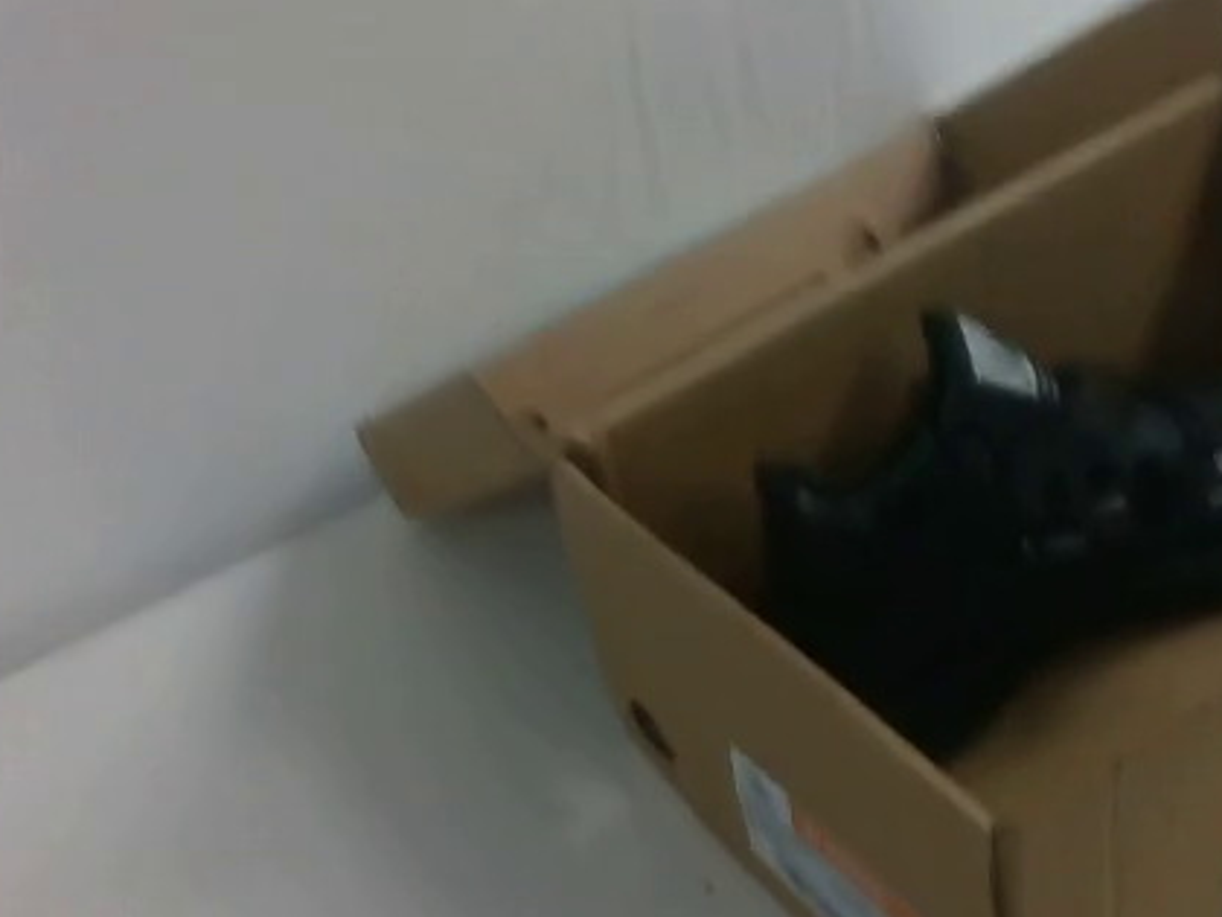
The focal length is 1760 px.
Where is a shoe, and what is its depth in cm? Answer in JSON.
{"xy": [1066, 505], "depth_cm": 59.4}
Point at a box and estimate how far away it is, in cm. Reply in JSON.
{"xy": [1124, 205], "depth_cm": 67.3}
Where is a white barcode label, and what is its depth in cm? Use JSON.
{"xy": [821, 874], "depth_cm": 53.4}
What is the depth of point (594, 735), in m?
0.65
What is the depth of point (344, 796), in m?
0.65
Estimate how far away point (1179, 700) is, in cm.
62.0
